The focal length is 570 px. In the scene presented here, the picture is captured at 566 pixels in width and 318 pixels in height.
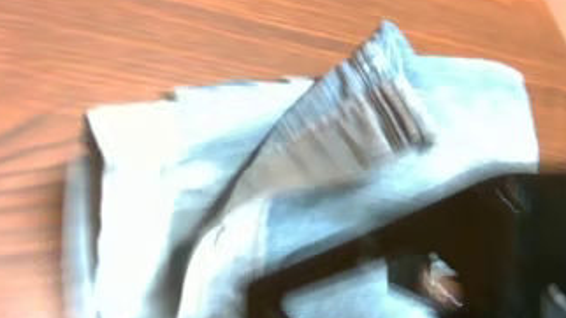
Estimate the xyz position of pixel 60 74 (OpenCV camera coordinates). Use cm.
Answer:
(-12.2, -4.6, 32.2)

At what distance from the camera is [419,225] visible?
11.0 cm

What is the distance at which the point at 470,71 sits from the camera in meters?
0.36

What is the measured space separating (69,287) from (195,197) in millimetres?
83

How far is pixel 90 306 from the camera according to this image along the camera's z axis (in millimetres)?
284

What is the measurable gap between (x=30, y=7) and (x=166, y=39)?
7.6 centimetres

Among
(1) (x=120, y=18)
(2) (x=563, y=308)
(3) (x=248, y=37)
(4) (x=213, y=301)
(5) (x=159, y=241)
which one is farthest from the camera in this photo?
(3) (x=248, y=37)

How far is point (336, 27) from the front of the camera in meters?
0.42

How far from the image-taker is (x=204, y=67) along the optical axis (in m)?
0.36

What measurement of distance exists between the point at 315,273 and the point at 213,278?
0.380 ft

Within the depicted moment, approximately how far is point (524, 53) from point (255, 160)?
0.35 meters

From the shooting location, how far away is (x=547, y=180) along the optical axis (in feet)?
0.30

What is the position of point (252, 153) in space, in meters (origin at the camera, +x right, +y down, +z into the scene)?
(-0.014, -0.002, 0.264)

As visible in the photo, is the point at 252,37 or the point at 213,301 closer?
the point at 213,301

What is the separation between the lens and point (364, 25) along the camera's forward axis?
1.421 feet

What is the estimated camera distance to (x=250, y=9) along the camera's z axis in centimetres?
39.3

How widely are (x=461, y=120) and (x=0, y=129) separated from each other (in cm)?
25.8

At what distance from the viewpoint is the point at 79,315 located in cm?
28.1

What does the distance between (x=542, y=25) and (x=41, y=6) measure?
1.425ft

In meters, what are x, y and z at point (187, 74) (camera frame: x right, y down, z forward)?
(-0.058, -0.051, 0.355)

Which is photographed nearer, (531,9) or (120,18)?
(120,18)

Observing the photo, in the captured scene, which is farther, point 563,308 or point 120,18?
point 120,18

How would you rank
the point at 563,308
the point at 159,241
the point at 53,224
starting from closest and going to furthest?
the point at 563,308
the point at 159,241
the point at 53,224
